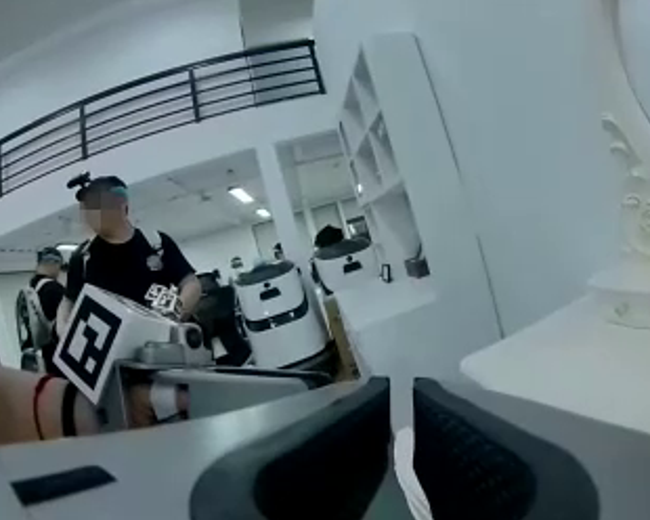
[request] Need to know how much deeper the point at (307,221) is than the point at (210,152).
A: 3.9 ft
B: 2.6 ft
[reply] A: 3.9 ft
[request] Need to know how much deeper the point at (261,172) is than the point at (474,202).
A: 7.5 ft
B: 13.7 ft
[reply] A: 7.5 ft
[request] Need to know how much deeper the point at (175,158) is than the point at (497,300).
A: 12.1 ft
B: 7.5 ft
[reply] B: 7.5 ft
[request] Need depth of the point at (508,284) from the camera.
A: 6.3 ft
B: 3.5 ft
[reply] B: 3.5 ft
[request] Measure the straight-line distance from the point at (175,158) to the point at (508,284).
A: 12.0 ft
B: 6.7 ft
[reply] A: 12.0 ft
[request] Compute the norm of the vector from the point at (497,300) to the point at (210,152).
A: 10.9 ft
B: 19.0 ft
[reply] A: 10.9 ft
[request] distance from the point at (307,221) to the point at (474,202)?
A: 3.0 ft
B: 1.5 ft
C: 11.9 ft
D: 5.9 ft
[reply] C: 11.9 ft
